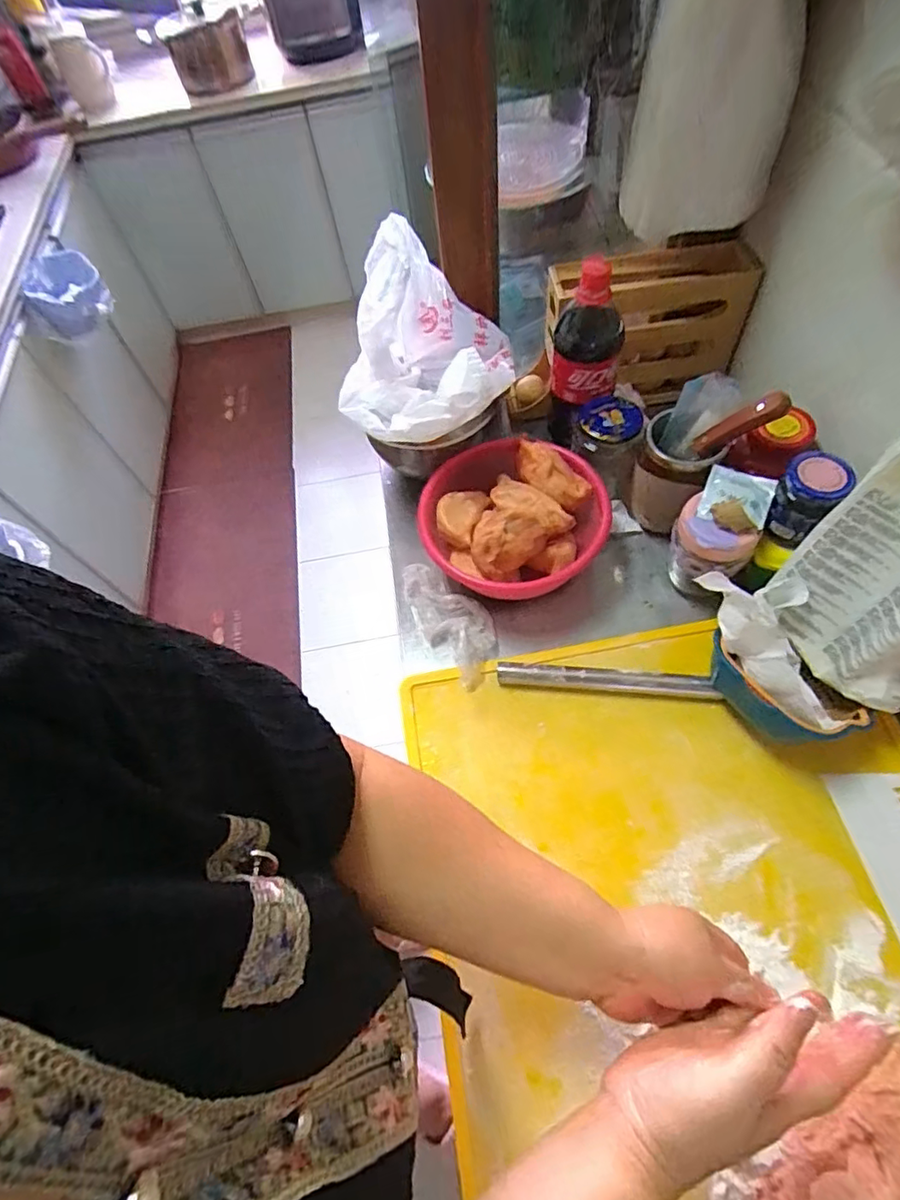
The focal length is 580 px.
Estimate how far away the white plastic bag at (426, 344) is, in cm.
68.3
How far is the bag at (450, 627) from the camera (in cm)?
68.0
